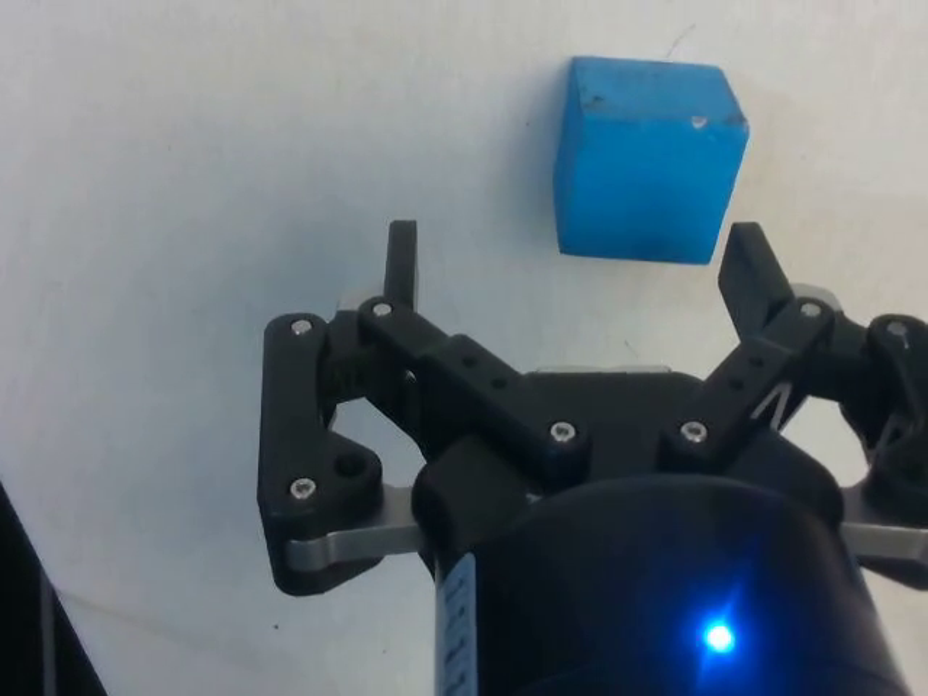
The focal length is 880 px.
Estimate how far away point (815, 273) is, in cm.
35.0
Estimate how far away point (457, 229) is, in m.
0.344
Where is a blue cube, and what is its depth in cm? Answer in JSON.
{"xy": [653, 131], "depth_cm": 26.3}
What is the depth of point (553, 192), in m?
0.324
